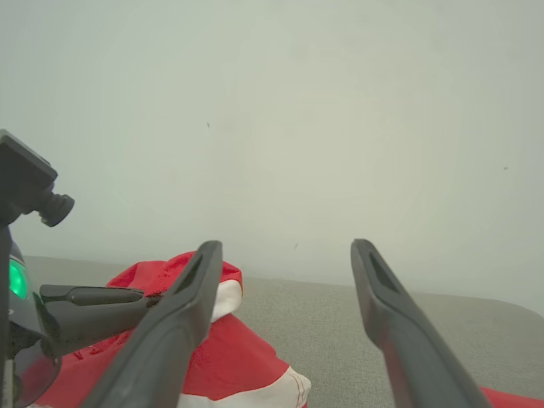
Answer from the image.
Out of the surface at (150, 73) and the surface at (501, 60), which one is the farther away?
surface at (150, 73)
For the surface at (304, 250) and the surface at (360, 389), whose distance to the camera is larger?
surface at (304, 250)
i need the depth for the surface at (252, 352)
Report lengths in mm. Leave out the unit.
247
